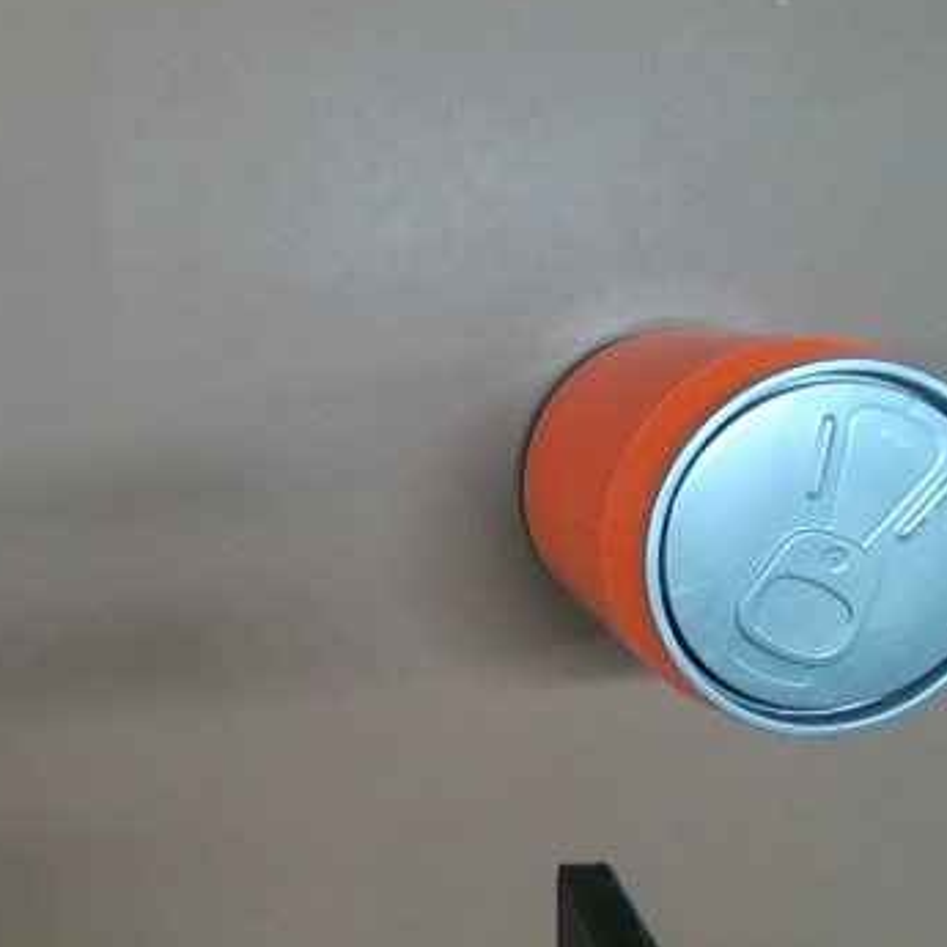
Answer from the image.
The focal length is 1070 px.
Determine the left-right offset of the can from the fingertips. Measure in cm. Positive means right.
21.1
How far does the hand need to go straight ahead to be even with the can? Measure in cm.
28.6
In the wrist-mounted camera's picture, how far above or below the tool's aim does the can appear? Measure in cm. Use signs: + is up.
2.0
